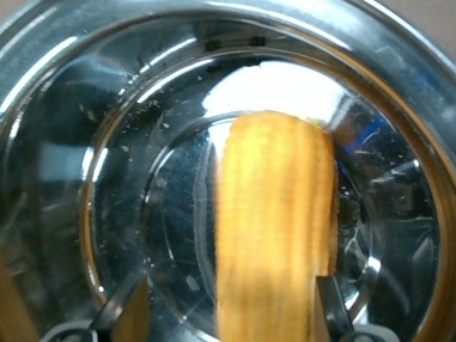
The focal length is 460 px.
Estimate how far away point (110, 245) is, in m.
0.253
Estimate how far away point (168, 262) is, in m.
0.257
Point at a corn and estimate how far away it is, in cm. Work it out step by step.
Location: (275, 224)
Edge pixels: (217, 263), (334, 263)
Span in pixels = 334 - 217 = 117 px
True span ≈ 5.1 cm
Distance = focal length × true span / span in pixels = 460 × 5.1 / 117 = 20.1 cm
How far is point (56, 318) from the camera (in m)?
0.227
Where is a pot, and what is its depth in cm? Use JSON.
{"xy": [73, 144], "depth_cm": 22.5}
